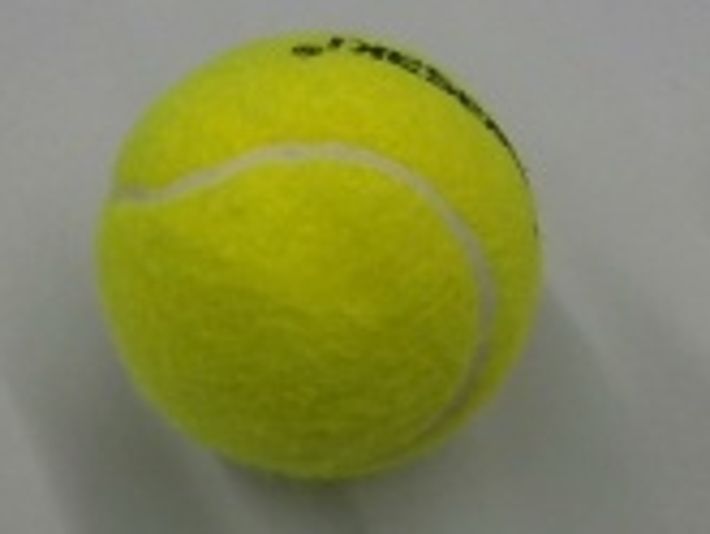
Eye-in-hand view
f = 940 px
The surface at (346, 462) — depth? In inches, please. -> 5.0 inches
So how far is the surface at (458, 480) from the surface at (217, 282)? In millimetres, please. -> 70 millimetres
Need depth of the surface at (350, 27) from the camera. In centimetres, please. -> 21.0 centimetres
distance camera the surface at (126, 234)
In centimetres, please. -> 12.2 centimetres
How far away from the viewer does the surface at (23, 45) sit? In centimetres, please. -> 20.1 centimetres
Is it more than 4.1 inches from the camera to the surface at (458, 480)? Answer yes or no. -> yes
